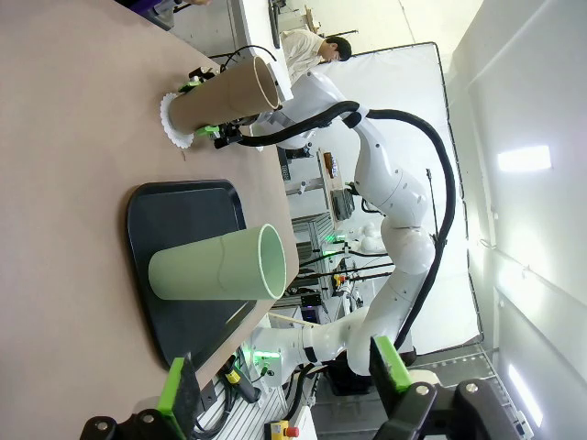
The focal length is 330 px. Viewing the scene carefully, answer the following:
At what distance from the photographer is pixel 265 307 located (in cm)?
74.1

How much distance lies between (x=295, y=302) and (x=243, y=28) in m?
1.851

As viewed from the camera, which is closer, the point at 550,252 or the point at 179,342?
the point at 179,342

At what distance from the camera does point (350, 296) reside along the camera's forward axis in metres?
2.671

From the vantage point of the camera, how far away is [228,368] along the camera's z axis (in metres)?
0.767

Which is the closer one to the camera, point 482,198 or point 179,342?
point 179,342

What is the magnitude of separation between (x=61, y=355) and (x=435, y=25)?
4.378 metres

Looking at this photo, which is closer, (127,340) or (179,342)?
(127,340)

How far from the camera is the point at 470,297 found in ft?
11.416

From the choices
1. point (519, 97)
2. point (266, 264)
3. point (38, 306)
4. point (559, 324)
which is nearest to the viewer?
point (38, 306)

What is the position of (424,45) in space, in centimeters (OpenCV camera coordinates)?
(137.8, -183.9, 282.5)

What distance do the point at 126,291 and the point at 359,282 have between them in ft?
8.372

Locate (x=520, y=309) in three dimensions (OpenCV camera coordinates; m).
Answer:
(2.557, 0.905, 2.956)

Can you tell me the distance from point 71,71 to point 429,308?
3.962 m

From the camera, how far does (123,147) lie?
37.3 centimetres

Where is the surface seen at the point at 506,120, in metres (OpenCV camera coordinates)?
(2.271, -1.107, 2.811)

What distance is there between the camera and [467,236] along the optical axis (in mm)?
3515

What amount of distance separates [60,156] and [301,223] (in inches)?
87.49

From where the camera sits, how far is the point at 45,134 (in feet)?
0.834

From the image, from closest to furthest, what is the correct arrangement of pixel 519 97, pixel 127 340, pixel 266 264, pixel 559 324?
pixel 127 340 < pixel 266 264 < pixel 559 324 < pixel 519 97

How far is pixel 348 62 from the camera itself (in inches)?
116.57

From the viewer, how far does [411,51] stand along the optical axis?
112.25 inches

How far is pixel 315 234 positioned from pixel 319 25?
106.22 inches
